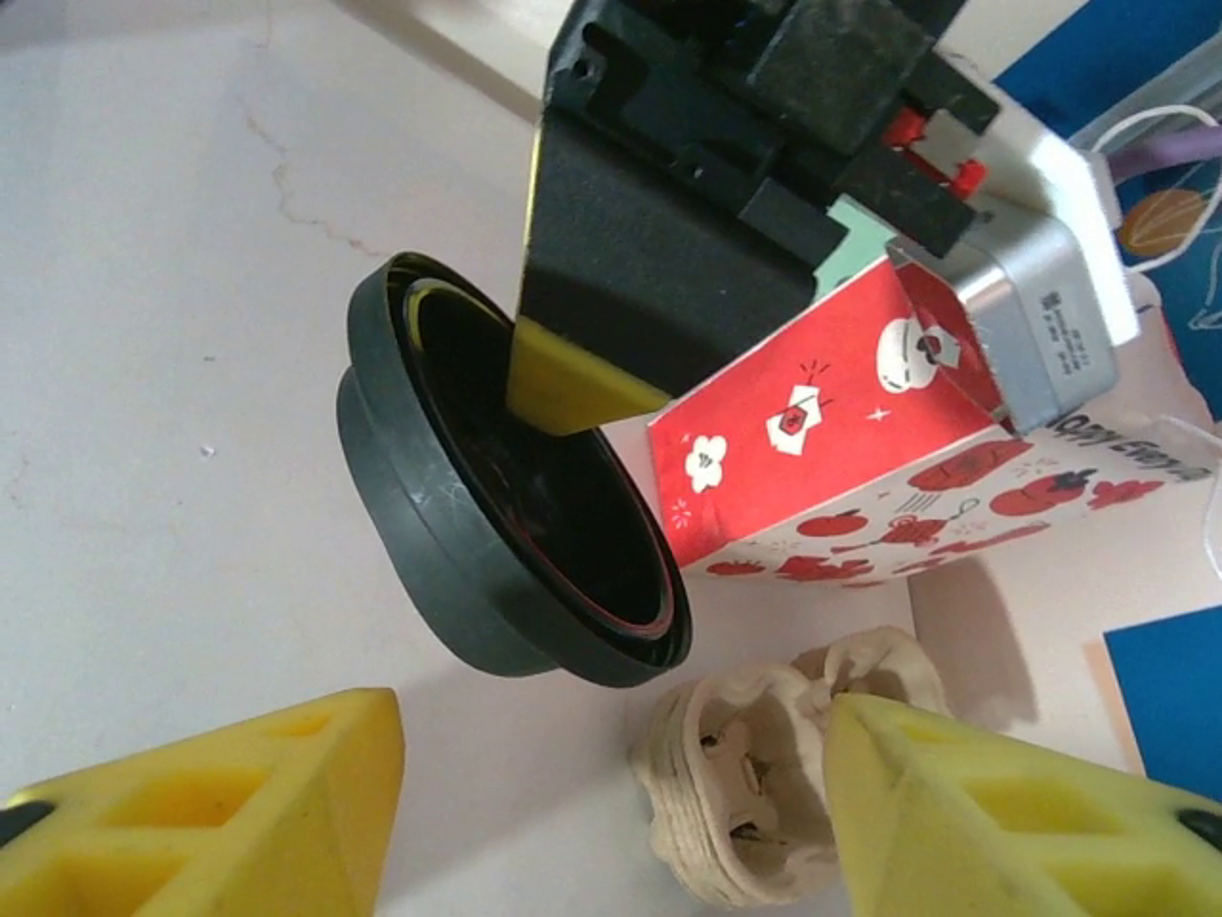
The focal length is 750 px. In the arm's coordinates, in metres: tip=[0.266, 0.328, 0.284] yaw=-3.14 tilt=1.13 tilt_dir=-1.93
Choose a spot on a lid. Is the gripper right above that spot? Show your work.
Lid: pixel (478, 514)
Going straight down, the gripper lands at: (184, 841)
Offset right in the image ≈ -0.019 m (as if seen from straight overhead; perspective puts the point's pixel right of the landing spot)
Offset up in the image ≈ 0.027 m
Image right, in the arm's axes = (cos(yaw), sin(yaw)) = (cos(-3.14), sin(-3.14)) = (-1.000, -0.002)
Image up, in the arm's axes = (-sin(yaw), cos(yaw)) = (0.002, -1.000)
Move = offset right × image right + offset up × image up = -0.019 × (-1.000, -0.002) + 0.027 × (0.002, -1.000) = (0.019, -0.027) m
New position = tip + move = (0.266, 0.328) + (0.019, -0.027) = (0.285, 0.301) m
Length of the move = √(0.019² + (-0.027)²) = 0.033 m
Lined up (within 0.02 m)? 0.033 ≥ 0.02, so no
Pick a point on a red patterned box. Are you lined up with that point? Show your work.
Red patterned box: pixel (842, 430)
Going straight down, the gripper lands at: (184, 841)
Offset right in the image ≈ 0.229 m
Offset up in the image ≈ 0.195 m
Image right, in the arm's axes = (cos(yaw), sin(yaw)) = (cos(-3.14), sin(-3.14)) = (-1.000, -0.002)
Image up, in the arm's axes = (-sin(yaw), cos(yaw)) = (0.002, -1.000)
Move = offset right × image right + offset up × image up = 0.229 × (-1.000, -0.002) + 0.195 × (0.002, -1.000) = (-0.229, -0.195) m
New position = tip + move = (0.266, 0.328) + (-0.229, -0.195) = (0.037, 0.133) m
Length of the move = √((-0.229)² + (-0.195)²) = 0.301 m
Lined up (within 0.02 m)? 0.301 ≥ 0.02, so no
